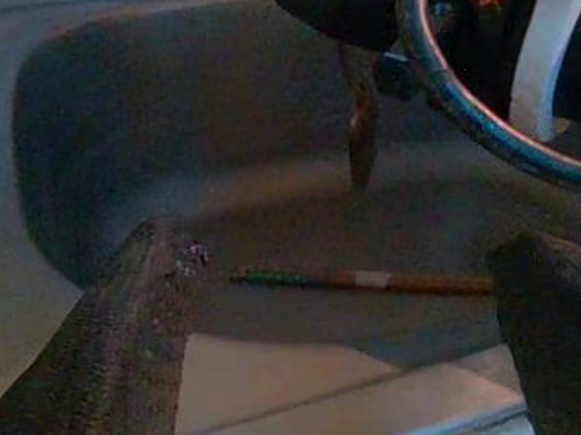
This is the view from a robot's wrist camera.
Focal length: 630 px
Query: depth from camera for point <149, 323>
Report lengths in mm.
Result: 78mm
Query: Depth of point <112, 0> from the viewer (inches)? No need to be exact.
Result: 17in
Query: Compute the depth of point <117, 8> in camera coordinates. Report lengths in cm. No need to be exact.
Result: 43cm
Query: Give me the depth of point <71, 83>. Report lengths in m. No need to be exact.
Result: 0.40m
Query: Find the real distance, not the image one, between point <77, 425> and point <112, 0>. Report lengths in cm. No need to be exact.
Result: 43cm
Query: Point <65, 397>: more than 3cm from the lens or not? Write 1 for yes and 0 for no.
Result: 1
